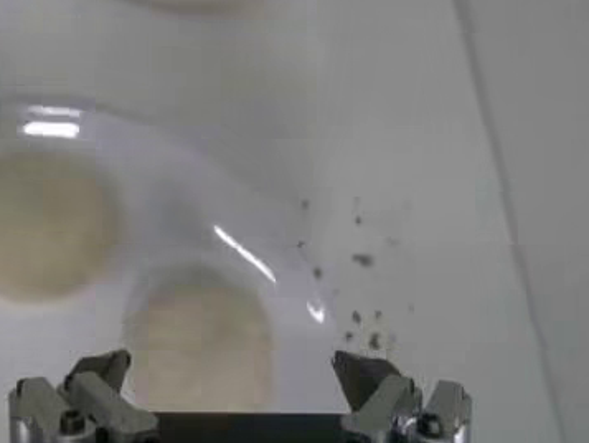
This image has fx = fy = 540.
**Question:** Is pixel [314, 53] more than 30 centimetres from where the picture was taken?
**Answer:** Yes

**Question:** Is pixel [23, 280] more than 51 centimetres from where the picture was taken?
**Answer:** No

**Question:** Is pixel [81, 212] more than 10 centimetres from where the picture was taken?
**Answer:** Yes

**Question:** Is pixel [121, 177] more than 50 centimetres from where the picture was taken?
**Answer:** No

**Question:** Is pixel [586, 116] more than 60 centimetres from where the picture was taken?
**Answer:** No

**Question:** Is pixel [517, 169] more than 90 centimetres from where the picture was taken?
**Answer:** No

